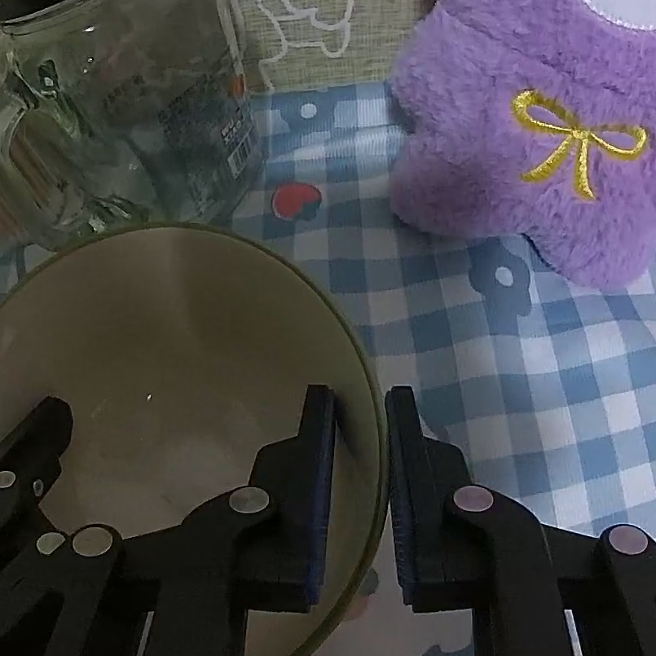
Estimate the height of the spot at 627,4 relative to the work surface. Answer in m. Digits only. 0.111
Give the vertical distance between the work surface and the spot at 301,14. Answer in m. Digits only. 0.049
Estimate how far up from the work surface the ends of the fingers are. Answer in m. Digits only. 0.045
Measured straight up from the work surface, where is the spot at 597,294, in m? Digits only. 0.000
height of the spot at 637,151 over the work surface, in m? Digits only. 0.069
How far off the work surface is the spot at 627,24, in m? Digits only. 0.106
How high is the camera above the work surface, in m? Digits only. 0.175
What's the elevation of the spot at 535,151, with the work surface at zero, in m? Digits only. 0.061
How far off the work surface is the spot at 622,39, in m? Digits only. 0.102
